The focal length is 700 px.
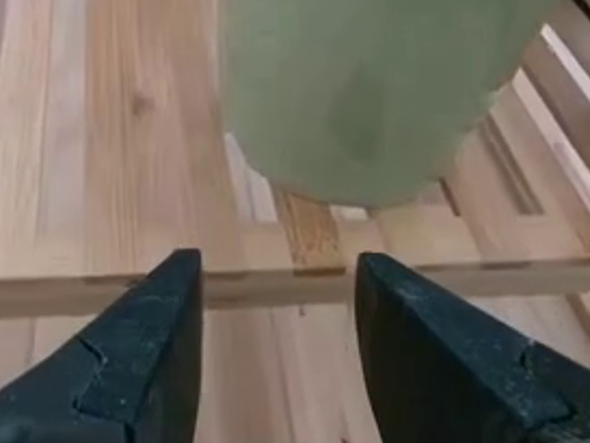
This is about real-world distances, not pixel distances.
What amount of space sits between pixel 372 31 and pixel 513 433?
0.116m

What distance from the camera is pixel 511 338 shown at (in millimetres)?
78

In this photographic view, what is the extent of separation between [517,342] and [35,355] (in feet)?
1.070

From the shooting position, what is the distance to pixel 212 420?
0.347 meters

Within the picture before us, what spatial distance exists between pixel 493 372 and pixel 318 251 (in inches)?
5.25

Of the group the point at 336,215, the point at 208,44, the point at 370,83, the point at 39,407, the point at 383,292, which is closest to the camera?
the point at 39,407

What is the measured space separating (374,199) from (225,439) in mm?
177

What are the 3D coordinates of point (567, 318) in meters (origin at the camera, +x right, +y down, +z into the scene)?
(0.158, 0.056, 0.435)

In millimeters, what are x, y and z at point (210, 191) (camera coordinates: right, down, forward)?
(-26, -9, 210)

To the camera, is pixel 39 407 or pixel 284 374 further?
pixel 284 374

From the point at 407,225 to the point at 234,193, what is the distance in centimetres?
5.3

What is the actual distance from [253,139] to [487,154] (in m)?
0.087

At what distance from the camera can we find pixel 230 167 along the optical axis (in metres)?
0.217

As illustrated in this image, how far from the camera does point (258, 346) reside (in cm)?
37.8

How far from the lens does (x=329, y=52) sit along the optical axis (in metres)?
0.171

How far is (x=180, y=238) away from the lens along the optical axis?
19.6 centimetres

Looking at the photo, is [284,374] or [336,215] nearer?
[336,215]

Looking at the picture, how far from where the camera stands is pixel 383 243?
8.29 inches

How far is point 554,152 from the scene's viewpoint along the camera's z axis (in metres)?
0.254

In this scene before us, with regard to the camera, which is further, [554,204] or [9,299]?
[554,204]

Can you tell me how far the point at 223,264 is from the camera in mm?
193

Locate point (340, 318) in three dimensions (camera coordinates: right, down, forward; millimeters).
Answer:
(24, 53, 402)

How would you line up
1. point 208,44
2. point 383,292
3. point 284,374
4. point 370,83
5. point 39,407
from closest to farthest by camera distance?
1. point 39,407
2. point 383,292
3. point 370,83
4. point 208,44
5. point 284,374
